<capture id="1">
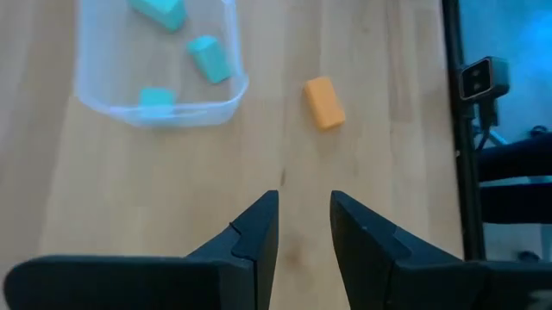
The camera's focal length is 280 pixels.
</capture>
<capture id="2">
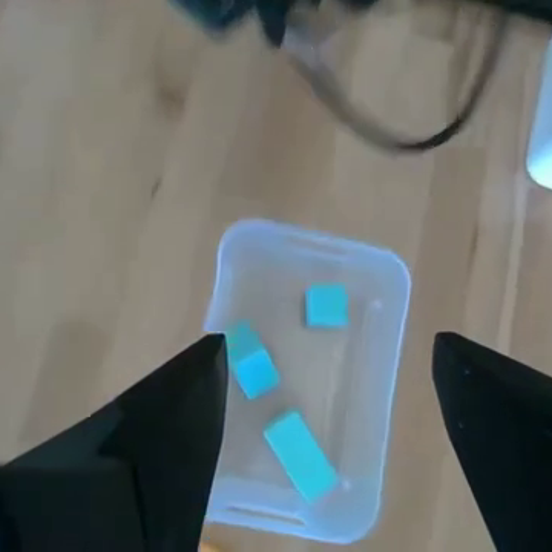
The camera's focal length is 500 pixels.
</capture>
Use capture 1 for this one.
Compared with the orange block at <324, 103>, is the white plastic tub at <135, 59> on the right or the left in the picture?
left

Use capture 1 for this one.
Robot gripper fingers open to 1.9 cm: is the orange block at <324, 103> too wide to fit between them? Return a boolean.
true

